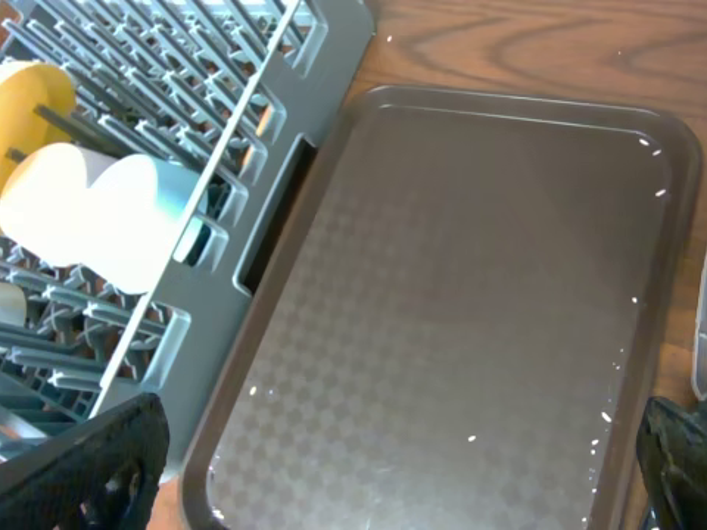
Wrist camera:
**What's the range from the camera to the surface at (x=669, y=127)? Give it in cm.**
33.1

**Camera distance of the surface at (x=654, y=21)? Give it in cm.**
37.3

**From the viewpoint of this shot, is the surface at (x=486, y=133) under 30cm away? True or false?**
False

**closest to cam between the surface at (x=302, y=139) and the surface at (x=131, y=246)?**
surface at (x=131, y=246)

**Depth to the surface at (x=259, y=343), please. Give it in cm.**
41.1

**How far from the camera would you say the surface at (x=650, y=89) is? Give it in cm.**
35.4

